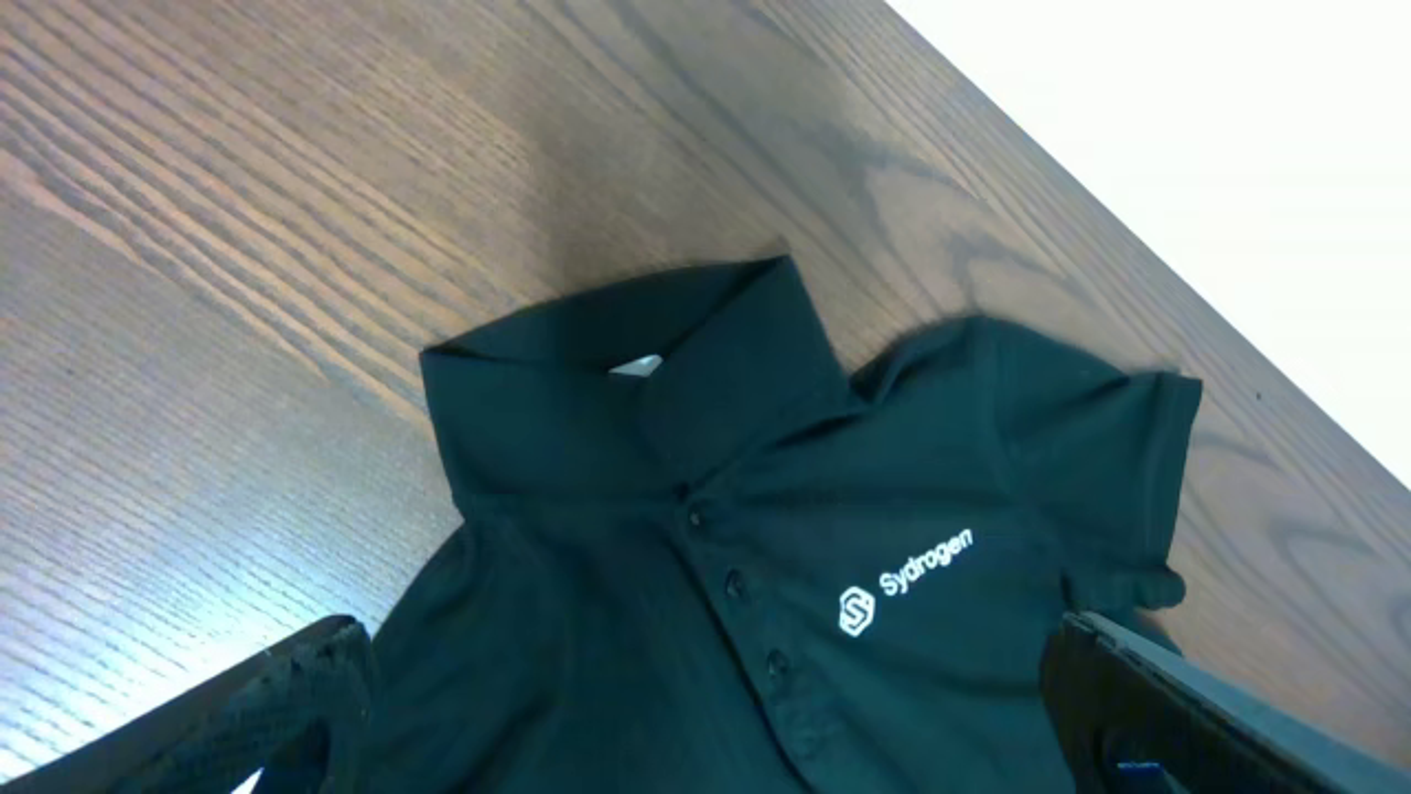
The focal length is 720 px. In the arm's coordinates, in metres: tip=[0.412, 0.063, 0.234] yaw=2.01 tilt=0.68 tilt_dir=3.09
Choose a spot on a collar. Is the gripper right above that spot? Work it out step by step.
Collar: at (556, 426)
Where the gripper would land: (513, 537)
Gap right in the image ≈ 0.017 m
Gap up in the image ≈ 0.050 m
Image right, in the arm's axes = (cos(yaw), sin(yaw)) = (cos(2.01), sin(2.01)) = (-0.425, 0.905)
Image up, in the arm's axes = (-sin(yaw), cos(yaw)) = (-0.905, -0.425)
Move = gap right · image right + gap up · image up = 0.017 · (-0.425, 0.905) + 0.050 · (-0.905, -0.425) = (-0.052, -0.006) m
Target = tip + move = (0.412, 0.063) + (-0.052, -0.006) = (0.360, 0.057) m
Distance to move = √((-0.052)² + (-0.006)²) = 0.052 m
Lined up (within 0.02 m)? 0.052 ≥ 0.02, so no
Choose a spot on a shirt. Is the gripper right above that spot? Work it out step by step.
Shirt: at (757, 576)
Where the gripper would land: (513, 537)
Gap right in the image ≈ 0.116 m
Gap up in the image ≈ -0.020 m
Image right, in the arm's axes = (cos(yaw), sin(yaw)) = (cos(2.01), sin(2.01)) = (-0.425, 0.905)
Image up, in the arm's axes = (-sin(yaw), cos(yaw)) = (-0.905, -0.425)
Move = gap right · image right + gap up · image up = 0.116 · (-0.425, 0.905) + (-0.020) · (-0.905, -0.425) = (-0.031, 0.113) m
Target = tip + move = (0.412, 0.063) + (-0.031, 0.113) = (0.381, 0.176) m
Distance to move = √((-0.031)² + 0.113²) = 0.117 m
Lined up (within 0.02 m)? 0.117 ≥ 0.02, so no
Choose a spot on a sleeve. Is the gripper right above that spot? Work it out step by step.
Sleeve: at (1094, 420)
Where the gripper would land: (513, 537)
Gap right in the image ≈ 0.336 m
Gap up in the image ≈ 0.066 m
Image right, in the arm's axes = (cos(yaw), sin(yaw)) = (cos(2.01), sin(2.01)) = (-0.425, 0.905)
Image up, in the arm's axes = (-sin(yaw), cos(yaw)) = (-0.905, -0.425)
Move = gap right · image right + gap up · image up = 0.336 · (-0.425, 0.905) + 0.066 · (-0.905, -0.425) = (-0.203, 0.276) m
Target = tip + move = (0.412, 0.063) + (-0.203, 0.276) = (0.209, 0.339) m
Distance to move = √((-0.203)² + 0.276²) = 0.343 m
Lined up (within 0.02 m)? 0.343 ≥ 0.02, so no
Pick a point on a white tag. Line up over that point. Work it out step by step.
White tag: at (640, 367)
Where the gripper would land: (513, 537)
Gap right in the image ≈ 0.057 m
Gap up in the image ≈ 0.081 m
Image right, in the arm's axes = (cos(yaw), sin(yaw)) = (cos(2.01), sin(2.01)) = (-0.425, 0.905)
Image up, in the arm's axes = (-sin(yaw), cos(yaw)) = (-0.905, -0.425)
Move = gap right · image right + gap up · image up = 0.057 · (-0.425, 0.905) + 0.081 · (-0.905, -0.425) = (-0.098, 0.017) m
Target = tip + move = (0.412, 0.063) + (-0.098, 0.017) = (0.314, 0.080) m
Distance to move = √((-0.098)² + 0.017²) = 0.099 m
Lined up already (within 0.02 m)? 0.099 ≥ 0.02, so no
